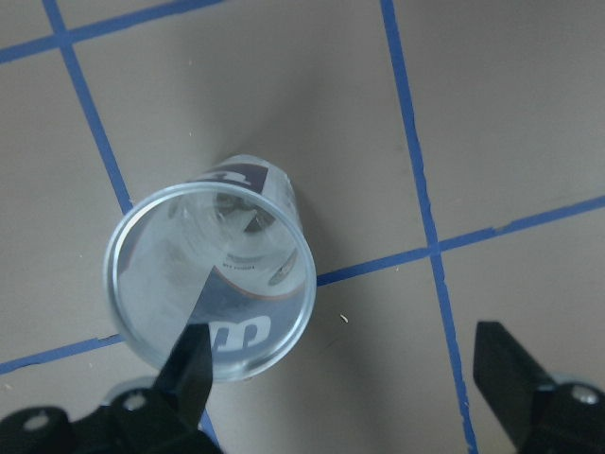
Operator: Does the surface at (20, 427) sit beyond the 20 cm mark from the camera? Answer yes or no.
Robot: no
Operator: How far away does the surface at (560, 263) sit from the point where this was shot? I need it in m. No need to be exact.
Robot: 0.40
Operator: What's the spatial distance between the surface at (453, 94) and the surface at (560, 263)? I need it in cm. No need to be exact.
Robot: 18
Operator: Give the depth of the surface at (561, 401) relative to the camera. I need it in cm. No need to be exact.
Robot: 10
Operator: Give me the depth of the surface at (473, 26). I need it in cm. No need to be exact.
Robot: 35
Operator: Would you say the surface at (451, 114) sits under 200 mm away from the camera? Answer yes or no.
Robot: no
